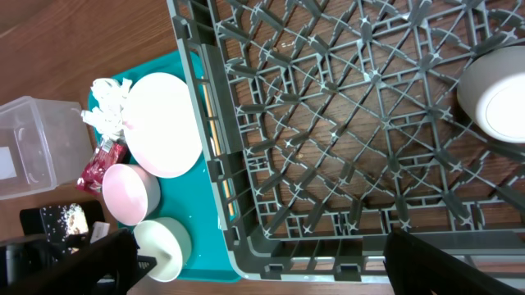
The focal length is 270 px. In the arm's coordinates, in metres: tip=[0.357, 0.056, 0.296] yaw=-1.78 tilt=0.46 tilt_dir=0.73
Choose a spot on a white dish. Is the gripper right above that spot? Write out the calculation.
White dish: pixel (161, 130)
Spot straight below the gripper: (342, 140)
Error right in the image ~ -0.314 m
Error up in the image ~ 0.001 m
Image right, in the arm's axes = (cos(yaw), sin(yaw)) = (cos(-1.78), sin(-1.78)) = (-0.208, -0.978)
Image up, in the arm's axes = (-sin(yaw), cos(yaw)) = (0.978, -0.208)
Move = error right * image right + error up * image up = -0.314 * (-0.208, -0.978) + 0.001 * (0.978, -0.208) = (0.066, 0.307) m
Target = tip + move = (0.357, 0.056) + (0.066, 0.307) = (0.423, 0.363) m
Length of the move = sqrt(0.066**2 + 0.307**2) = 0.314 m
Lined up (within 0.02 m)? 0.314 >= 0.02, so no
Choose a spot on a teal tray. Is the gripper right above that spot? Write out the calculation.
Teal tray: pixel (186, 205)
Spot straight below the gripper: (342, 140)
Error right in the image ~ -0.273 m
Error up in the image ~ -0.139 m
Image right, in the arm's axes = (cos(yaw), sin(yaw)) = (cos(-1.78), sin(-1.78)) = (-0.208, -0.978)
Image up, in the arm's axes = (-sin(yaw), cos(yaw)) = (0.978, -0.208)
Move = error right * image right + error up * image up = -0.273 * (-0.208, -0.978) + (-0.139) * (0.978, -0.208) = (-0.079, 0.296) m
Target = tip + move = (0.357, 0.056) + (-0.079, 0.296) = (0.278, 0.352) m
Length of the move = sqrt((-0.079)**2 + 0.296**2) = 0.306 m
Lined up (within 0.02 m)? 0.306 >= 0.02, so no
